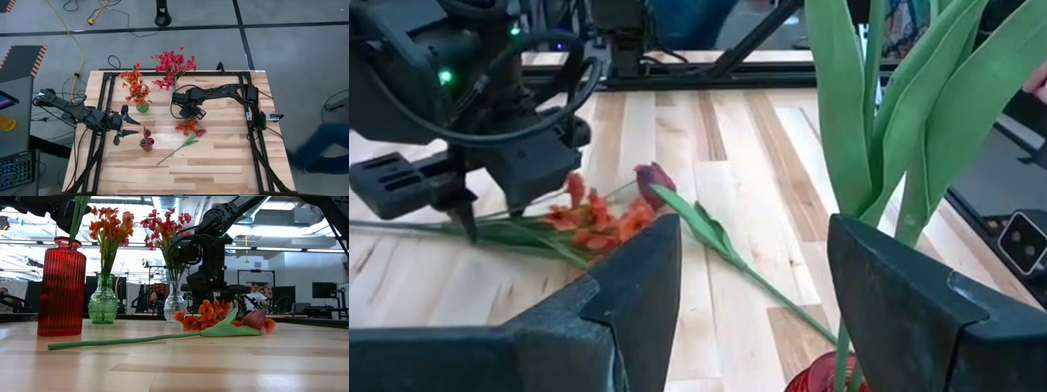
the loose orange spray seen at (595,223) horizontal side vs hand ... Left
range to the tulip bud seen at (656,177) ... 459mm
the tulip leaves seen at (893,85) position wrt fingertips ... Right by 45mm, then up by 29mm, then forward by 42mm
the tulip bud seen at (656,177) lateral position vs fingertips ... Left by 69mm
forward distance from the jaw tips along the gripper's axis to the loose orange spray seen at (595,223) ... 256mm
